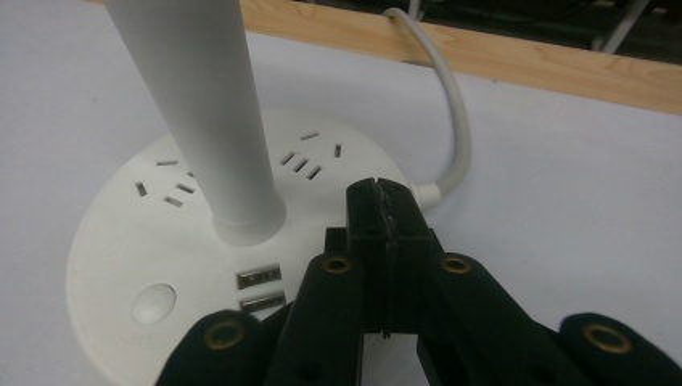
What's the as-the-crow-flies distance from the stem at (x=201, y=103) to the point at (x=526, y=303)? No need to be exact. Say it as you would aloud. One hundred thirty-one millimetres
How far into the scene is the point at (x=636, y=232), counting from the camera? No need to be exact. Say it as you would aloud. One hundred fifty-three millimetres
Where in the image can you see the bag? Bag not found
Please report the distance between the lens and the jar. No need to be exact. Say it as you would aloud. Not in view
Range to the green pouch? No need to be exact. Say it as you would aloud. Not in this picture
What's the range from the camera to the point at (x=414, y=225)? No need to be exact. Say it as you would aloud. Seventy-nine millimetres
